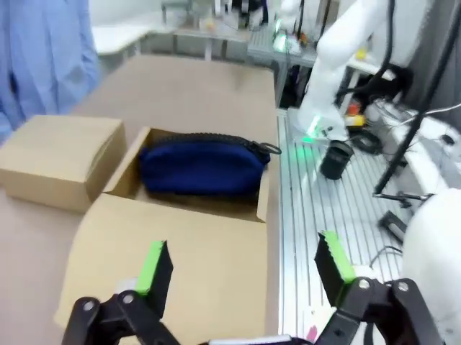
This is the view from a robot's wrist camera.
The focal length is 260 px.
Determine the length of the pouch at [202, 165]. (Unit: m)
0.217 meters
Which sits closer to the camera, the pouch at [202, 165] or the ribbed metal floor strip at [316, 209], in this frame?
the pouch
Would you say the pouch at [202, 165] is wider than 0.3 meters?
nope
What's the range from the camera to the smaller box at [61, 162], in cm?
37.4 centimeters
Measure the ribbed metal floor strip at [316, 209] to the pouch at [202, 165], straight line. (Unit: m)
0.396 meters
